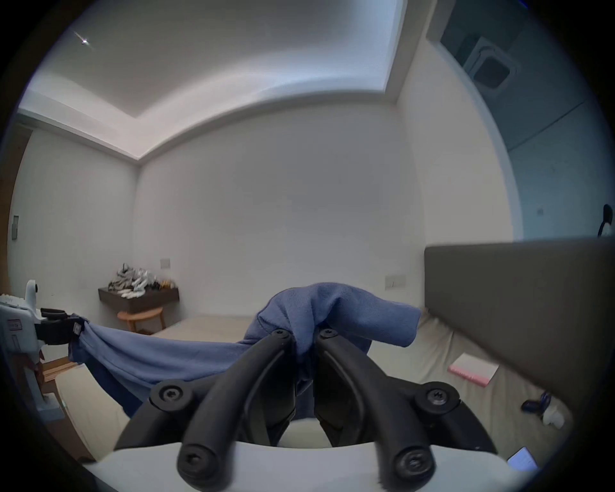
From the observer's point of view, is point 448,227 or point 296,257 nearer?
point 448,227

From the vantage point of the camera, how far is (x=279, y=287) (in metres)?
1.393

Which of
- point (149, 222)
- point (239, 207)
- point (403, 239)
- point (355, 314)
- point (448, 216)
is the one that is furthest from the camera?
point (149, 222)

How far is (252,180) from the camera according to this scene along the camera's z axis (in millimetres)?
1435

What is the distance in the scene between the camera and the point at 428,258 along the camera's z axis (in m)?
1.154

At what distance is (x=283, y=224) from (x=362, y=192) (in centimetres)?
65.8

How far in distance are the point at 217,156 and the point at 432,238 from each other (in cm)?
201.3

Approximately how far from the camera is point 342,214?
134.2 cm

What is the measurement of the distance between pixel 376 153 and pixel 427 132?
1.529ft

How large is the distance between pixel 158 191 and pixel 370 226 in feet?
7.459

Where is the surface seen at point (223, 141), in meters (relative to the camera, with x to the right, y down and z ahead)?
(-0.835, -1.040, 1.485)

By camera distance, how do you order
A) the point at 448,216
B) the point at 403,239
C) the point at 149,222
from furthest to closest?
the point at 149,222 → the point at 403,239 → the point at 448,216

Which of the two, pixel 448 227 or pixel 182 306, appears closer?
pixel 448 227

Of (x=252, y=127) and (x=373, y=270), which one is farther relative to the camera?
(x=252, y=127)

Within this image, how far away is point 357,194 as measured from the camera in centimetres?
132.9

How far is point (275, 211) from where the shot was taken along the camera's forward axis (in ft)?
4.614

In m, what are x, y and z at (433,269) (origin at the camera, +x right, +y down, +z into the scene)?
(0.883, 0.160, 1.069)

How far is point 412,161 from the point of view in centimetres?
127.0

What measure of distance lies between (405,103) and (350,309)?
182.4 cm

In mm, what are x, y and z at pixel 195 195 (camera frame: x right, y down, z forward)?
(-1097, -498, 1512)

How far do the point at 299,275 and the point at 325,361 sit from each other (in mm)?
1313

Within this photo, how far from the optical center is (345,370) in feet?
0.203

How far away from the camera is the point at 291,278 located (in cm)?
138.3
